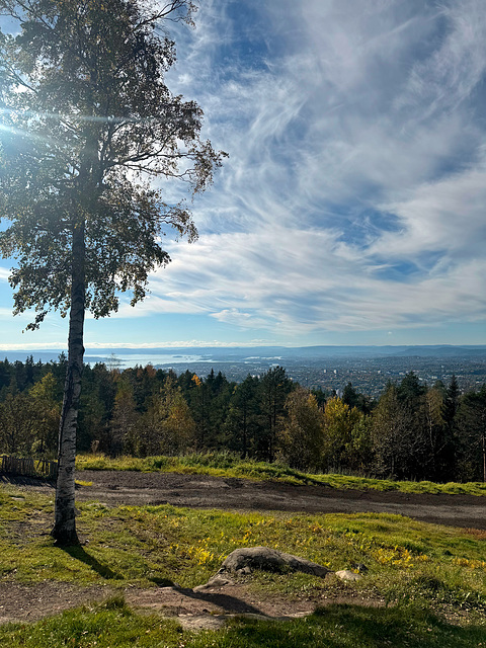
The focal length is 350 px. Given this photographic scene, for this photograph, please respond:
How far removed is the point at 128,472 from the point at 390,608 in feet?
65.0

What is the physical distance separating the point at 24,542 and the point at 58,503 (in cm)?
111

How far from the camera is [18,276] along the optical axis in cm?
1129

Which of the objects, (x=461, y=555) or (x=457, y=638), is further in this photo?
(x=461, y=555)

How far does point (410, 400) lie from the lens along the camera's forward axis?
59812 millimetres

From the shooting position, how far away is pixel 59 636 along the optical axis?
16.5 ft

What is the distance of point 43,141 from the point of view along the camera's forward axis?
383 inches

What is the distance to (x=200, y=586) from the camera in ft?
26.8

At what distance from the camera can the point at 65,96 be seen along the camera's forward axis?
10180 millimetres

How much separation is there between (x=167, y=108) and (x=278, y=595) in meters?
14.0

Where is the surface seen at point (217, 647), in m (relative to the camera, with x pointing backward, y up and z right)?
(-4.82, -4.50, -0.36)

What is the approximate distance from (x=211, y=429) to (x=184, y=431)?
11.2 metres

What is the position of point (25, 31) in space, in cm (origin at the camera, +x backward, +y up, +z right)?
(-987, 832, -619)

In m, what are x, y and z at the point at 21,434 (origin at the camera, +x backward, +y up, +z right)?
(-37.38, -11.96, -23.86)

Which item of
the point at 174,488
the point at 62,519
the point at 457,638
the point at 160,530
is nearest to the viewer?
the point at 457,638

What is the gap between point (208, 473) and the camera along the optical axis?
2366 centimetres

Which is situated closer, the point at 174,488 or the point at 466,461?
the point at 174,488

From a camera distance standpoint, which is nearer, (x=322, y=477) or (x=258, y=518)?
(x=258, y=518)

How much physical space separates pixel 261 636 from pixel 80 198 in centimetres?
1070

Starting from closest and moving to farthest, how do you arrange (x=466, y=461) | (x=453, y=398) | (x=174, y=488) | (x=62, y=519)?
(x=62, y=519)
(x=174, y=488)
(x=466, y=461)
(x=453, y=398)

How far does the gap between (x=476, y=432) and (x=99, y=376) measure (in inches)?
2778

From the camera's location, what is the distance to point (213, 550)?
11.0 metres

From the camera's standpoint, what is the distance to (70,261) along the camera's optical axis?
11.8 metres
